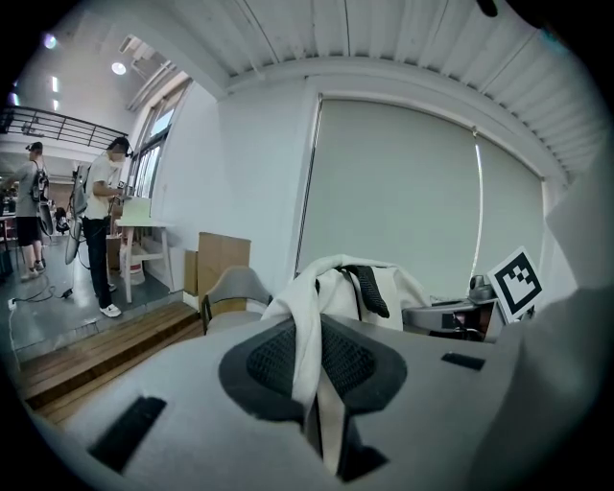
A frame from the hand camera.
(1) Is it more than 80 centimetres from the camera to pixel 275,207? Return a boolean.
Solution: True
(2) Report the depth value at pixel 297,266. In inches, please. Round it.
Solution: Pixel 297,266 sits about 52 inches away.
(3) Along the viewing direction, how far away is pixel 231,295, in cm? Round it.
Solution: 109 centimetres, roughly.
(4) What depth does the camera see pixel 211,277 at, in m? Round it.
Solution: Somewhere near 1.26 metres.
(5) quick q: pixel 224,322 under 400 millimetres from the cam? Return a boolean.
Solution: False
